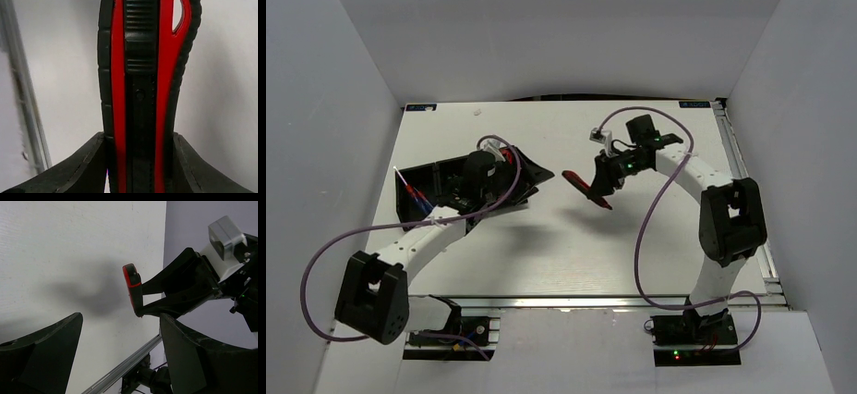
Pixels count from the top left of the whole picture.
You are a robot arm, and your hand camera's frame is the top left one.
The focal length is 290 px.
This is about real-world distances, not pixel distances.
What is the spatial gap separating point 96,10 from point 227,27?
0.159 m

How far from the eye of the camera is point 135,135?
0.424ft

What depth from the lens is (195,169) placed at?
0.094 metres

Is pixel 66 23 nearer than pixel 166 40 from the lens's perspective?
No

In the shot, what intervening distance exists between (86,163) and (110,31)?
2.03 inches

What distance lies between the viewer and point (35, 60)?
408 mm

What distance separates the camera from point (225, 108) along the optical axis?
0.244 m

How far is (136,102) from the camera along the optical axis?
0.411 feet

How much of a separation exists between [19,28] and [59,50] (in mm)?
94

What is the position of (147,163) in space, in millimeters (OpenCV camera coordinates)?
(8, 30, 132)

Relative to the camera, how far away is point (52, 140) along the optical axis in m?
0.380

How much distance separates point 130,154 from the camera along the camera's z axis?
0.132 metres

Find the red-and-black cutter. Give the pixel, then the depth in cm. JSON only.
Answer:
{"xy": [141, 74], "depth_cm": 12.1}

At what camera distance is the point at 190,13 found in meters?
0.116

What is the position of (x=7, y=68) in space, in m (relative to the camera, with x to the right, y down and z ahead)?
(-0.176, -0.040, 0.442)

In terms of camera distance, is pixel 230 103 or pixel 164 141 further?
pixel 230 103

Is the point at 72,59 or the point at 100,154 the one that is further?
the point at 72,59

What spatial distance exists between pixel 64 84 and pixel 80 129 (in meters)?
0.062
